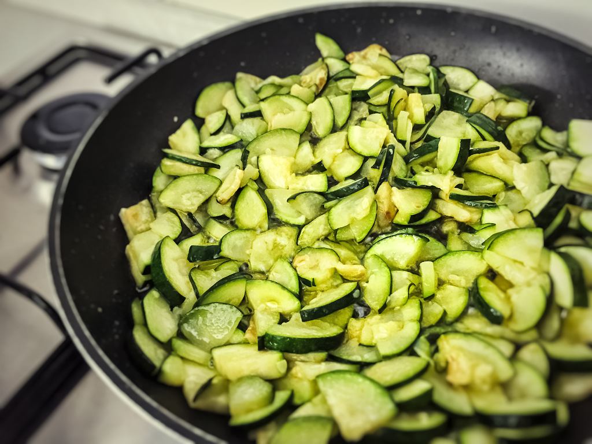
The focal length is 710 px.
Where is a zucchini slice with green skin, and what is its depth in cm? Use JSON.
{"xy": [520, 413], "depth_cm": 28.4}
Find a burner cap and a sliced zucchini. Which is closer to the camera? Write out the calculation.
Burner cap: at (60, 122), depth ≈ 51.4 cm
Sliced zucchini: at (303, 336), depth ≈ 33.4 cm
Comparison: 33.4 < 51.4
Answer: sliced zucchini
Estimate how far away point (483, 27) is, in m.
0.445
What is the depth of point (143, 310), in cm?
37.1
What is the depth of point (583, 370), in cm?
30.0
